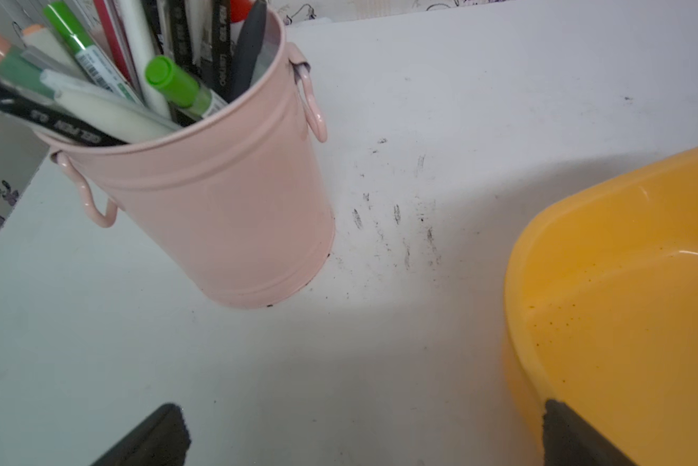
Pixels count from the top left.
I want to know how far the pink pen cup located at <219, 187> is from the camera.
0.131 m
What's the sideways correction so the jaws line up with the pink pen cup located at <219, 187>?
0.056 m left
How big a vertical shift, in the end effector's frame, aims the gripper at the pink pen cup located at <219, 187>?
0.039 m up
